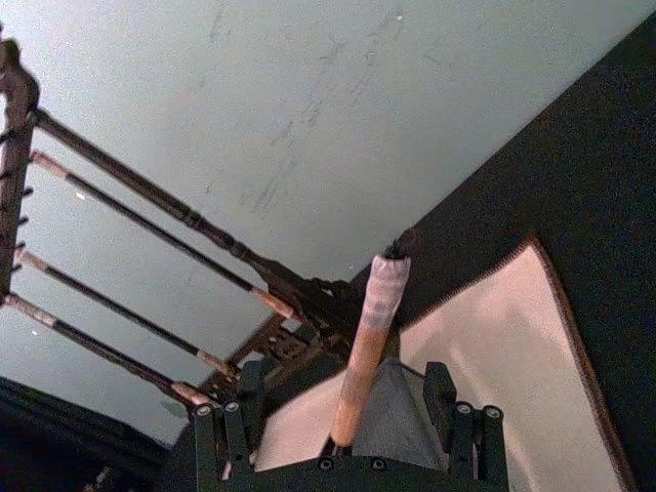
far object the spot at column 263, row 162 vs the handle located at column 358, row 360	the spot at column 263, row 162
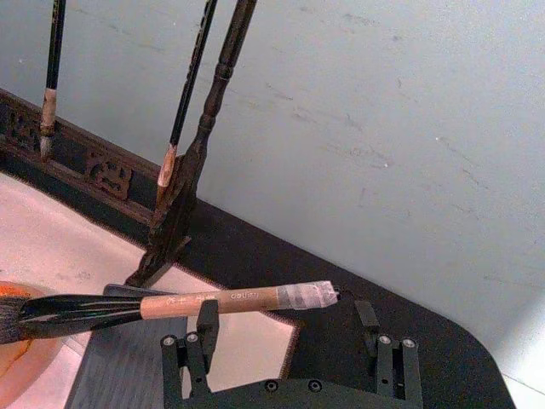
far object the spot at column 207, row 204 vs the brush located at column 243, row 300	the spot at column 207, row 204
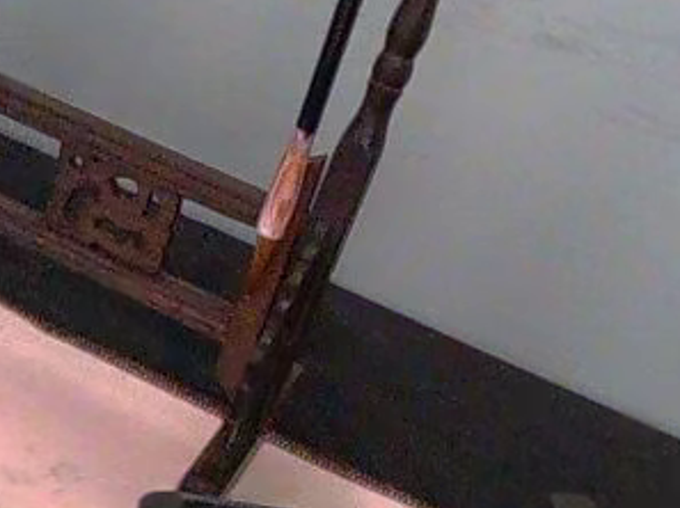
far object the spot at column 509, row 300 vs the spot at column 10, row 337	the spot at column 509, row 300
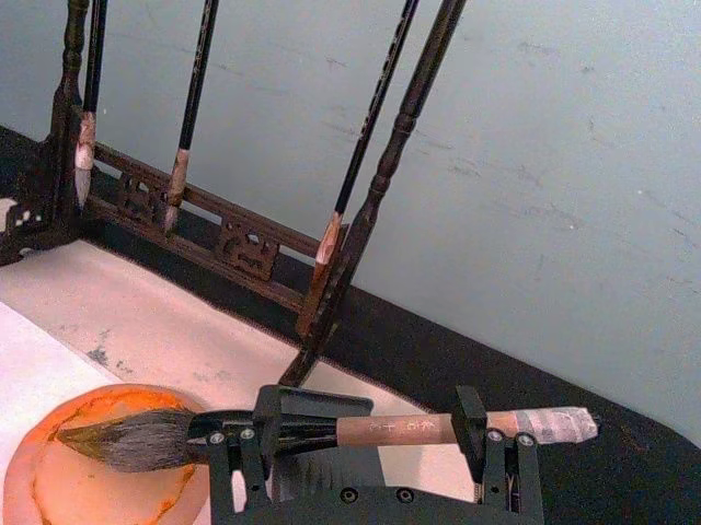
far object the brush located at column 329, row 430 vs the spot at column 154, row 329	the spot at column 154, row 329
